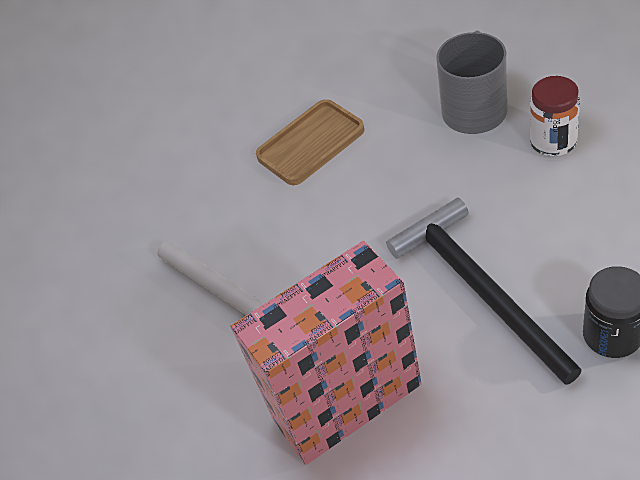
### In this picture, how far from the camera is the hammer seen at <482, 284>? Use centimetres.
approximately 110.2 centimetres

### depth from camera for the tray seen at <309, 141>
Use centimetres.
approximately 132.9 centimetres

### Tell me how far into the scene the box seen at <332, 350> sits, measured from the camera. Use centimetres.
approximately 90.8 centimetres

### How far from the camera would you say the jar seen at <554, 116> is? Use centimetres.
approximately 117.6 centimetres

